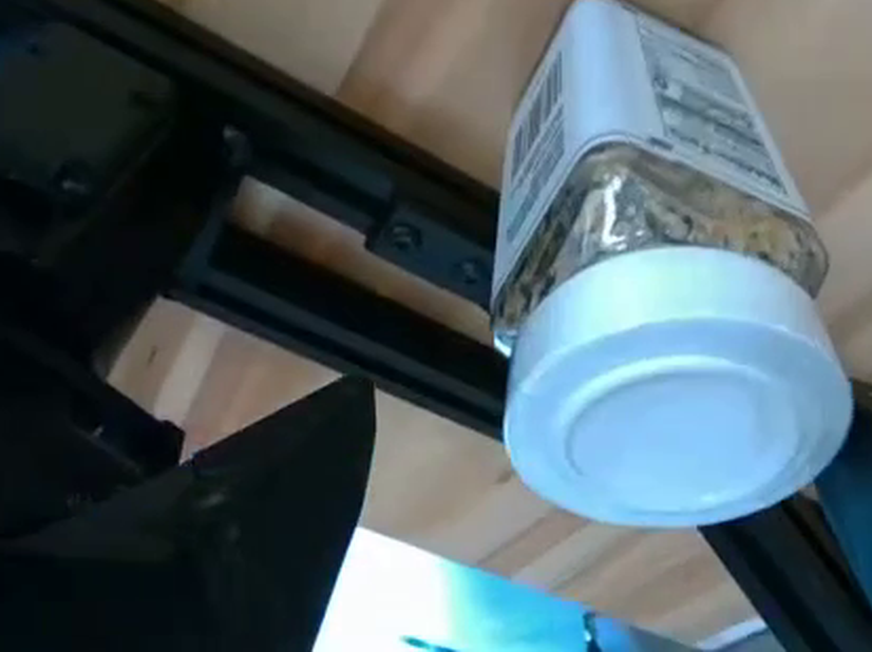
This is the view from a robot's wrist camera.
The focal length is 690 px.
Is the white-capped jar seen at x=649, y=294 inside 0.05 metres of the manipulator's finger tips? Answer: yes
